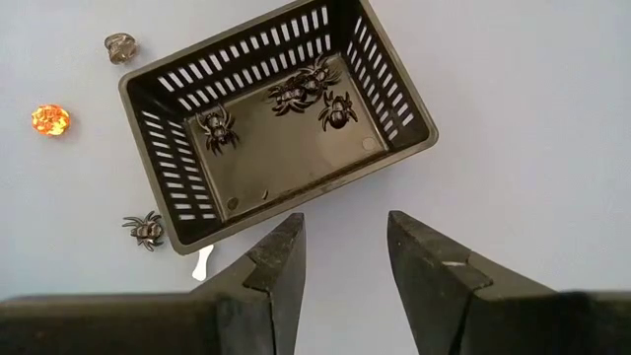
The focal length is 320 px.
Question: Relative to my fingertips, how far to the side is the greyish trinket at pixel (x=121, y=45)?
(A) left by 15.7 cm
(B) right by 15.7 cm
Answer: A

Question: I'm the arm. In my wrist camera, how far is the greyish trinket at pixel (x=121, y=45) above or below where I'm pointing?
(A) up by 6.4 cm
(B) down by 6.4 cm
Answer: A

Question: How distant is the spider at pixel (x=336, y=114) from the gripper fingertips?
(A) 13.6 cm
(B) 7.3 cm
(C) 25.2 cm
(D) 46.7 cm
Answer: A

